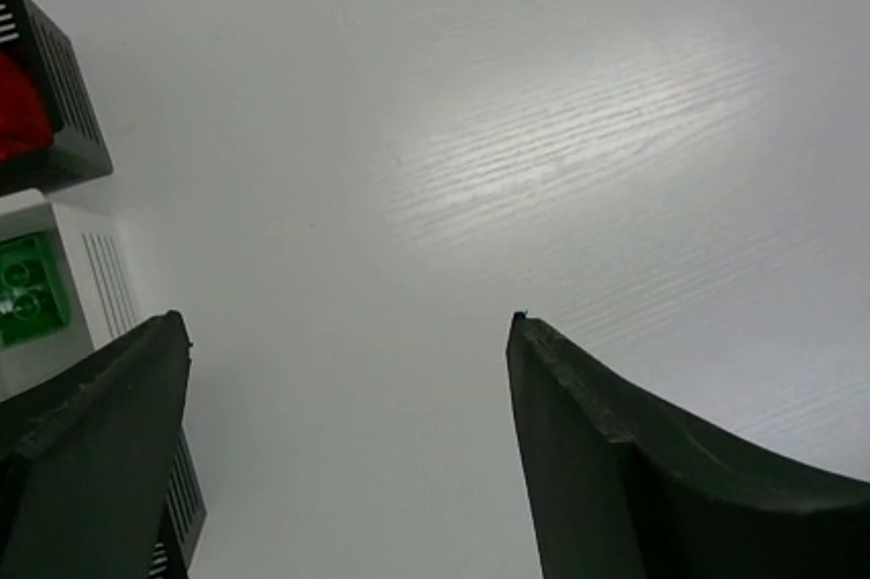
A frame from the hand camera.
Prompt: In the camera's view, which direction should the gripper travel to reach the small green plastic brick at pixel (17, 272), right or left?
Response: Left.

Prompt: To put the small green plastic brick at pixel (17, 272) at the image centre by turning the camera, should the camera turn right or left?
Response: Left.

